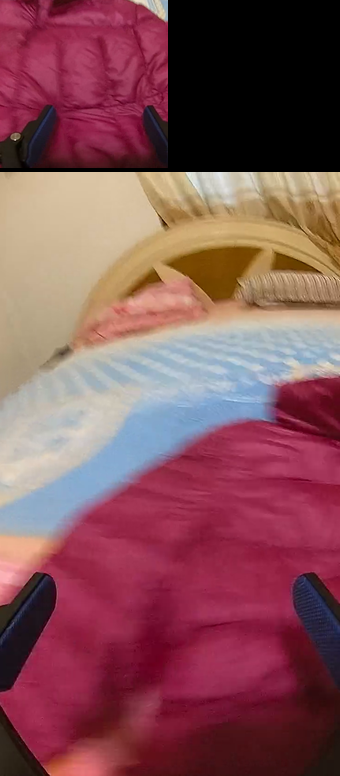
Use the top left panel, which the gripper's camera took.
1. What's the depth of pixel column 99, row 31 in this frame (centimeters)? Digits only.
16.9
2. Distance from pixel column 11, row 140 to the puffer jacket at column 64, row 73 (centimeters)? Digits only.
8.0
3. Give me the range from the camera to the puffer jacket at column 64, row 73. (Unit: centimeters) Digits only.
13.5
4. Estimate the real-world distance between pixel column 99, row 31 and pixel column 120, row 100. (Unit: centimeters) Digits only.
9.1
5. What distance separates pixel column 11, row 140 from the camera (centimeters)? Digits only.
7.1
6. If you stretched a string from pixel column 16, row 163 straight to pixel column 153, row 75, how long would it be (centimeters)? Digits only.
13.3
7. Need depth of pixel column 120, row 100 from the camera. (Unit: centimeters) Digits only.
12.6
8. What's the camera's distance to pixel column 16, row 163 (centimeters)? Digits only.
5.6
